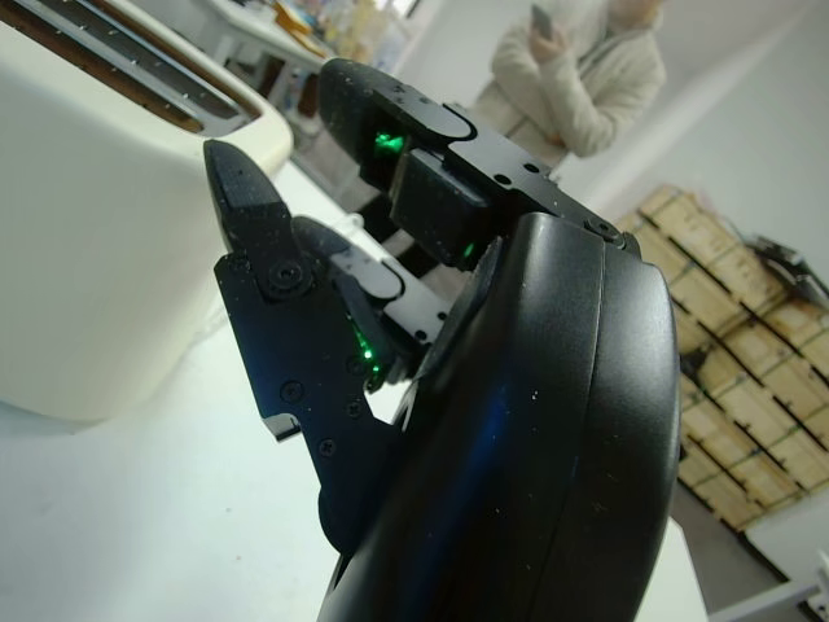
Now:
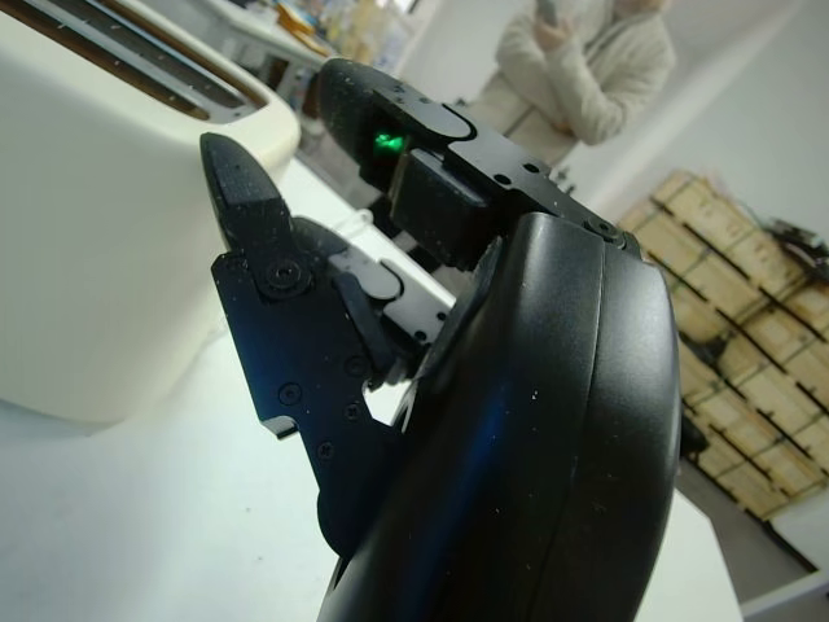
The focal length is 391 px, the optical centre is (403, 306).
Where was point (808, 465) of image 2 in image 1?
[783, 478]
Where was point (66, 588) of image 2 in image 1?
[46, 583]
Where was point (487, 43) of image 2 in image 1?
[484, 51]
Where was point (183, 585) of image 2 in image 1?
[161, 582]
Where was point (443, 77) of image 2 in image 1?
[439, 82]
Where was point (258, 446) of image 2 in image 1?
[240, 447]
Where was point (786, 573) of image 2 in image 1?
[759, 582]
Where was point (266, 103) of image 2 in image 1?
[260, 113]
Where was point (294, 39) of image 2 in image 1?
[292, 39]
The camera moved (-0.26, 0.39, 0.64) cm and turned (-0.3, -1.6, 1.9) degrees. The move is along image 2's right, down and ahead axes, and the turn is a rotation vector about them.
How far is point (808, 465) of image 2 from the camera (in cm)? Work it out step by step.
Same point in image 1: (783, 478)
Lens distortion: too large to triangulate
Depth by eye ~ 228.0 cm
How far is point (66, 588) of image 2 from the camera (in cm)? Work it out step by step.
Same point in image 1: (46, 583)
Lens distortion: too large to triangulate
Depth by eye ~ 15.1 cm
